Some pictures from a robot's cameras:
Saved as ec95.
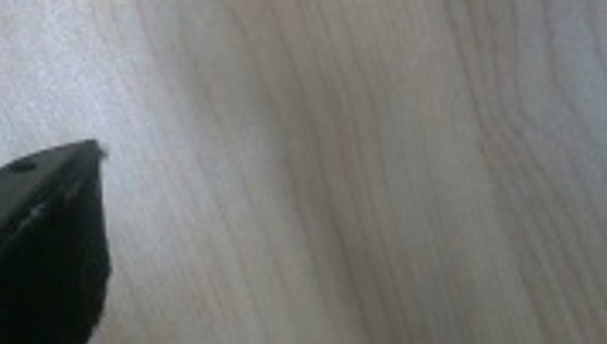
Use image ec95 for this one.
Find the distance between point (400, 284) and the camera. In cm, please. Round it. 16 centimetres
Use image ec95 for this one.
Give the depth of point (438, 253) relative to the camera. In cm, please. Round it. 16 centimetres
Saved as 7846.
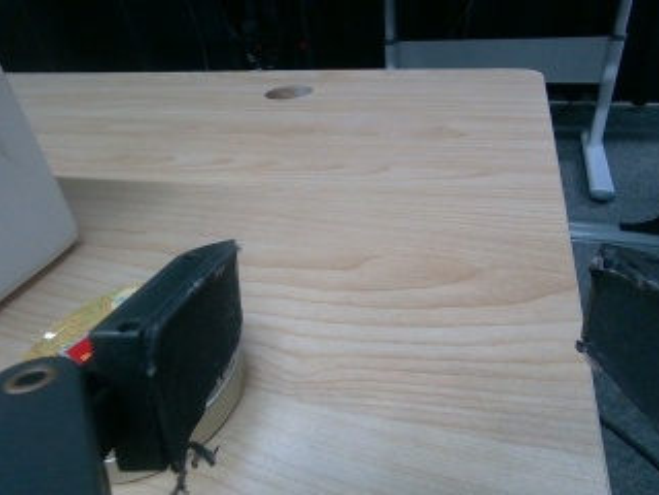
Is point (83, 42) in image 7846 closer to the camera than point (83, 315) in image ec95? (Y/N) N
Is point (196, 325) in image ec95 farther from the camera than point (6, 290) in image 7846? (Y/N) N
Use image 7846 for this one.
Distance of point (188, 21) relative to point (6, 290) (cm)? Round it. 185 centimetres
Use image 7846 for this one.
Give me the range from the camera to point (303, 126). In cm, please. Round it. 37 centimetres
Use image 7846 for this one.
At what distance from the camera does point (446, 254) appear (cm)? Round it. 21 centimetres
